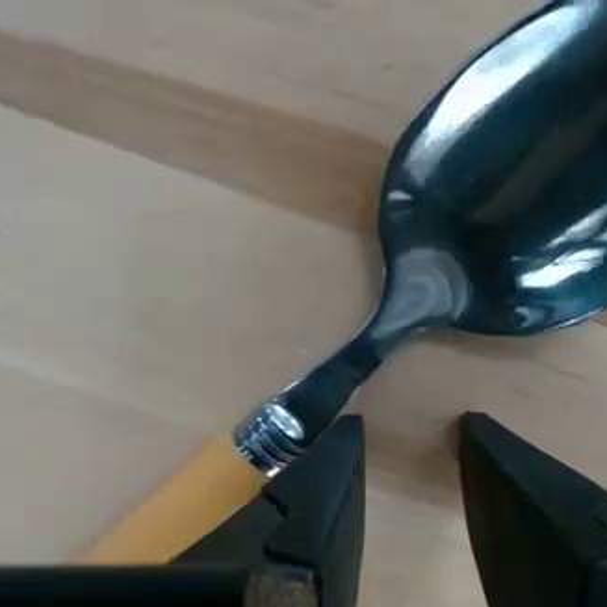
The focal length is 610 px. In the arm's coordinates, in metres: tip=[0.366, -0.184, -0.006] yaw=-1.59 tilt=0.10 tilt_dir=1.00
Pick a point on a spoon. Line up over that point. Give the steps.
Spoon: at (600, 132)
Where the gripper would land: (420, 438)
Error right in the image ≈ 0.023 m
Error up in the image ≈ 0.052 m
Image right, in the arm's axes = (cos(yaw), sin(yaw)) = (cos(-1.59), sin(-1.59)) = (-0.019, -1.000)
Image up, in the arm's axes = (-sin(yaw), cos(yaw)) = (1.000, -0.019)
Move = error right × image right + error up × image up = 0.023 × (-0.019, -1.000) + 0.052 × (1.000, -0.019) = (0.052, -0.024) m
Goal = tip + move = (0.366, -0.184) + (0.052, -0.024) = (0.418, -0.208) m
Length of the move = √(0.052² + (-0.024)²) = 0.057 m
Lined up before moving (within 0.02 m)? 0.057 ≥ 0.02, so no
